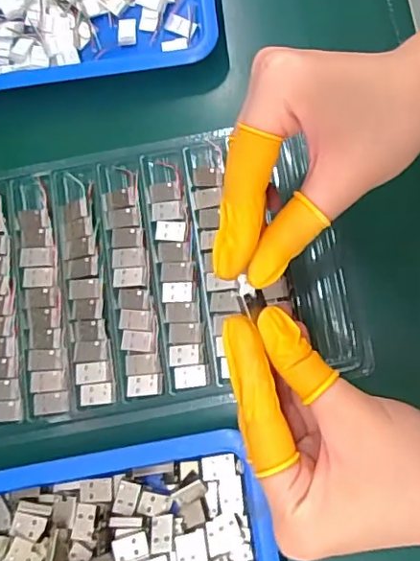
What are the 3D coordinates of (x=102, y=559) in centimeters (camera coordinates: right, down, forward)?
(-5.3, 14.4, 32.4)

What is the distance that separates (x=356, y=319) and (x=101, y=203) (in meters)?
0.18

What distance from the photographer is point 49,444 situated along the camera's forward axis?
0.35 meters

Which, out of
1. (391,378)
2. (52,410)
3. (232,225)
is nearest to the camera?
(232,225)

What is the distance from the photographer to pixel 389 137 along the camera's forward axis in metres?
0.20

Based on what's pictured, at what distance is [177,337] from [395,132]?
0.19 meters

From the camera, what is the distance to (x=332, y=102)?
19.3 centimetres

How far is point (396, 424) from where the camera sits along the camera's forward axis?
21.8 centimetres

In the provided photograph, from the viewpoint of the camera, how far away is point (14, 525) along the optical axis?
33.0cm

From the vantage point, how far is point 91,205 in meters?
0.35

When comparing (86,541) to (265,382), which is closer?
(265,382)

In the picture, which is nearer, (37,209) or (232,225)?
(232,225)

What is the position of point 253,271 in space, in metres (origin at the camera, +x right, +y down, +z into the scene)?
(0.019, -0.005, 0.225)

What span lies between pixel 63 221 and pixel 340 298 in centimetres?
18.1

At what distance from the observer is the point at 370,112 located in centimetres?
19.7

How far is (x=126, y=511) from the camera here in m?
0.33

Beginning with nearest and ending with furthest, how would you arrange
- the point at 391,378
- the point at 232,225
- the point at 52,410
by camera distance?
1. the point at 232,225
2. the point at 391,378
3. the point at 52,410

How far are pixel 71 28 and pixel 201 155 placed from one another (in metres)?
0.13

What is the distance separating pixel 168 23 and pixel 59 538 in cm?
31.4

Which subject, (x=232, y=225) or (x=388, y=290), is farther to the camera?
(x=388, y=290)

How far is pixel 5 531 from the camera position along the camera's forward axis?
0.33 metres

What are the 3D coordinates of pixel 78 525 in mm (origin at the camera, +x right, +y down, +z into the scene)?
(-67, 128, 328)

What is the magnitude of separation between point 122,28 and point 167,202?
0.418 ft
